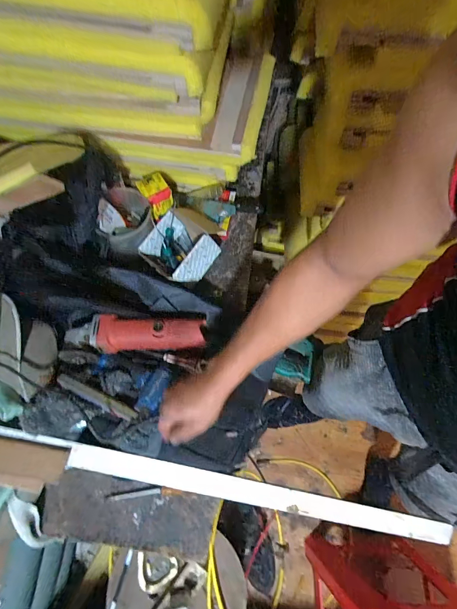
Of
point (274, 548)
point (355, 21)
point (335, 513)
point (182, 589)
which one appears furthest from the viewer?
point (274, 548)

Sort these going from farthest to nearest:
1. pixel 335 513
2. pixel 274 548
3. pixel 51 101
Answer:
pixel 274 548 → pixel 51 101 → pixel 335 513

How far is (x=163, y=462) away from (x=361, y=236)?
0.491 metres

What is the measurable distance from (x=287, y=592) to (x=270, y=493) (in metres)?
0.747

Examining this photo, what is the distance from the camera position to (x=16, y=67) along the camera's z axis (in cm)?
58.7

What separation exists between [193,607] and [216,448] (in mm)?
511

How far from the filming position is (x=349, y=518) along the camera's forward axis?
23.16 inches

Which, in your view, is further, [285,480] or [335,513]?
[285,480]

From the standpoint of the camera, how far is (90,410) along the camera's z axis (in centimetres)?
58.2

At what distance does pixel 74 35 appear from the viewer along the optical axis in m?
0.522

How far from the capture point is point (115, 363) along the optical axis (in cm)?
61.8

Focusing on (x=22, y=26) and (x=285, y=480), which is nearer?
(x=22, y=26)

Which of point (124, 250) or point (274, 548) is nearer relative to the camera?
point (124, 250)

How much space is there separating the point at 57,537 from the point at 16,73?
0.857 m

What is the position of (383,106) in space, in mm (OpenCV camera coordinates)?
(282, -360, 586)

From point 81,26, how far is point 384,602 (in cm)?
128.4

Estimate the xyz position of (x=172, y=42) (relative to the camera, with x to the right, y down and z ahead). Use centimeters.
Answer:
(-8.7, -41.2, 50.6)

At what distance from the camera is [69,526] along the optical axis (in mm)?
576

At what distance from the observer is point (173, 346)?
2.036ft

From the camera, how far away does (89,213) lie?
647 millimetres

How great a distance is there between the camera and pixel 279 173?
121.1 centimetres

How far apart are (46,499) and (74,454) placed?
0.391 ft

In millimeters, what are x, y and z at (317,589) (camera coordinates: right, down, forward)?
(291, 931, 1050)
